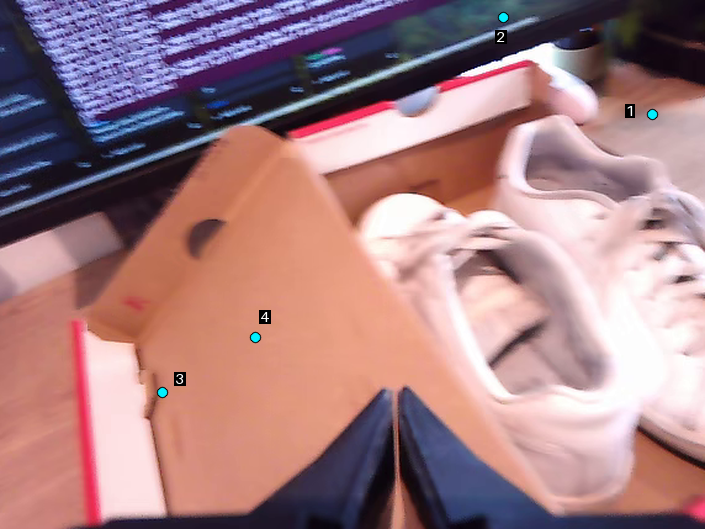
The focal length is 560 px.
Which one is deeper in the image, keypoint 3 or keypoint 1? keypoint 1
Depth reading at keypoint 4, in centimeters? approx. 33.4 cm
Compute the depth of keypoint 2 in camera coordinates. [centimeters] approx. 45.2 cm
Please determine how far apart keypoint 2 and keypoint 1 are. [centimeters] approx. 22.1 cm
